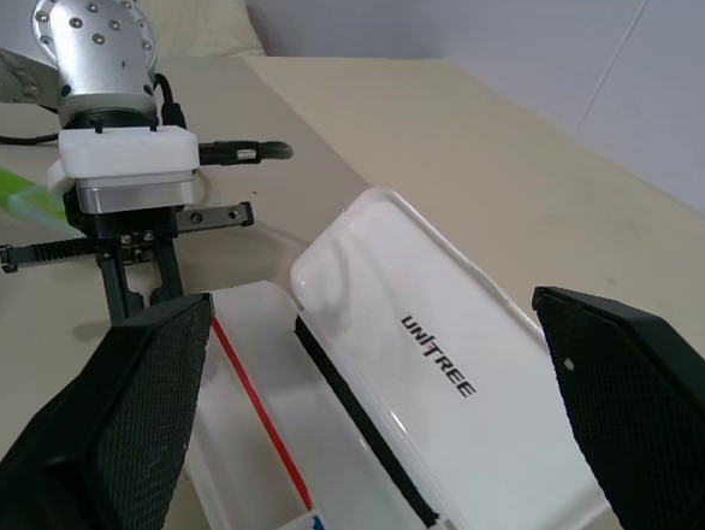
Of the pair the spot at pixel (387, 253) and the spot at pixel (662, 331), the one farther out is the spot at pixel (387, 253).
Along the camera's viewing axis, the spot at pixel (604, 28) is 23.3 inches out.
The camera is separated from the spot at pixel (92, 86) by 8.3 inches.
